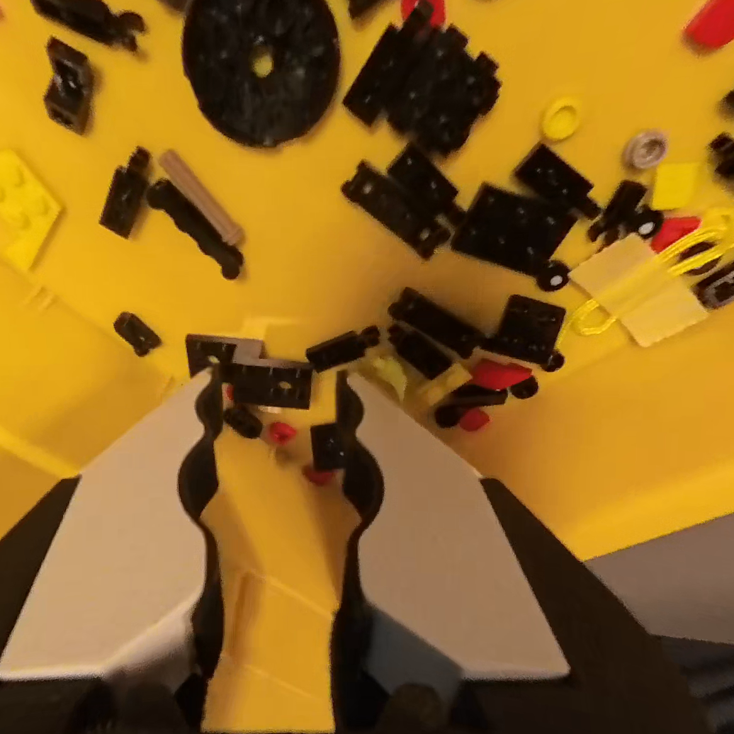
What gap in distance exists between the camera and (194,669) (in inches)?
2.51

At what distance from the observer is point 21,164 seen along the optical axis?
0.120m

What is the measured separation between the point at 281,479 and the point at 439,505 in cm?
10.2

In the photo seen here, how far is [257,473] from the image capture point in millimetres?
172

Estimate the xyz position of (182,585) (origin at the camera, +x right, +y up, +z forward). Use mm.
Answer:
(-27, -32, 67)

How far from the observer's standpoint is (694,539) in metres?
0.218

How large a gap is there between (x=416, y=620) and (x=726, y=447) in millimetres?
94

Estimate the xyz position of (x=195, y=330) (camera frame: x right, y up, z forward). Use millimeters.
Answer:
(-54, 10, 152)

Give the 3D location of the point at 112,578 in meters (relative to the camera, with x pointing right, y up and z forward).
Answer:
(-0.037, -0.031, 0.066)

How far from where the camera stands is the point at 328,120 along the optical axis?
0.120m

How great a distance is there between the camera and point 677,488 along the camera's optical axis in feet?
0.415

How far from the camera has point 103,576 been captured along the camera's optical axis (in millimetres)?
66

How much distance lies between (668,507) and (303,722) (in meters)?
0.113

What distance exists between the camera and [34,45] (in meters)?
0.108

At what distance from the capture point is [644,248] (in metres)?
0.135
